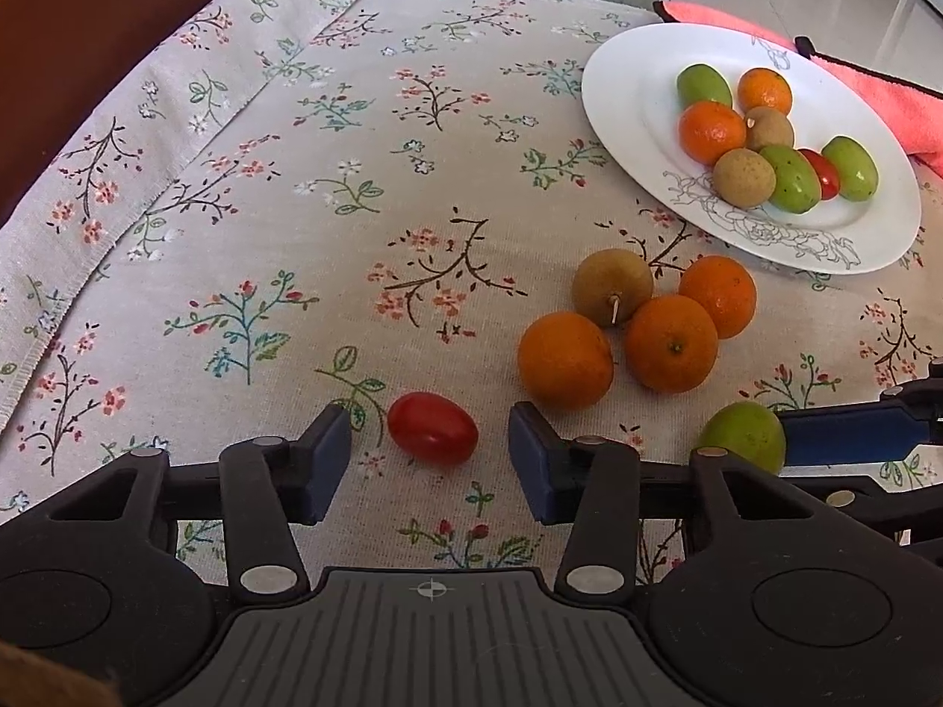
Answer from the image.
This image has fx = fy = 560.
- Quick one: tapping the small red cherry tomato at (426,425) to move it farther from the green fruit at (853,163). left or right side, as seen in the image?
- Right
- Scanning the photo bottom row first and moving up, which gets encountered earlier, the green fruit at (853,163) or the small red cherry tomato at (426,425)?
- The small red cherry tomato
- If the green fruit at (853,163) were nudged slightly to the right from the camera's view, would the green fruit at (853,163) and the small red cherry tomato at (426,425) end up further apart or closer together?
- Further apart
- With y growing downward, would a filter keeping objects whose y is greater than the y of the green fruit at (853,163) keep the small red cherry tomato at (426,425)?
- Yes
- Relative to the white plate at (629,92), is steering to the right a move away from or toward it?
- Toward
